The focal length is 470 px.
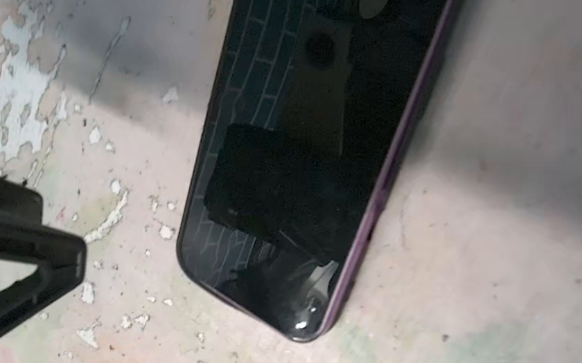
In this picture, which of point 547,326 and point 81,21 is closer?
point 547,326

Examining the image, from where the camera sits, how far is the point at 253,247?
18.2 cm

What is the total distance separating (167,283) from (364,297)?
90mm

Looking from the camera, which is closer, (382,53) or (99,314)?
(382,53)

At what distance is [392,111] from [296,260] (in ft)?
0.19

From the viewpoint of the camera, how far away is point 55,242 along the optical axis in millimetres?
120

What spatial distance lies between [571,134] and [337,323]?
93 mm

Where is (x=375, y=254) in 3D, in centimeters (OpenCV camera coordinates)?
(2.9, 2.6, 18.0)

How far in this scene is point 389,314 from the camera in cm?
17.9

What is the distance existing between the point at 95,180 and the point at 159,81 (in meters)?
0.06

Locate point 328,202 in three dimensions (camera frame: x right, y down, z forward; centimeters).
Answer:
(1.2, 0.8, 16.9)

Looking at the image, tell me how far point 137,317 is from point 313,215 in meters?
0.11

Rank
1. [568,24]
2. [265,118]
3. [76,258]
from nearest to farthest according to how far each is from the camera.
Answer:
[76,258] → [568,24] → [265,118]

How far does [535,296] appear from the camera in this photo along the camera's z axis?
0.533ft

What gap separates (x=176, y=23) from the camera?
0.20 metres

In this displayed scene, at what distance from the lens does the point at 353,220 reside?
0.545ft

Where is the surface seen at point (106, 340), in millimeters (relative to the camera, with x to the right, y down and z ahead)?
(-98, 80, 228)

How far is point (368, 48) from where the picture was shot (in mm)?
163

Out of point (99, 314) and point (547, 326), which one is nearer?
point (547, 326)

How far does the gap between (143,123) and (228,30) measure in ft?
0.19

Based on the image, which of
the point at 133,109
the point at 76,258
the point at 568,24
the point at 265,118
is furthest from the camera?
the point at 133,109

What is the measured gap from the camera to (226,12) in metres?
0.19

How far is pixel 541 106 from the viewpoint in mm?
159
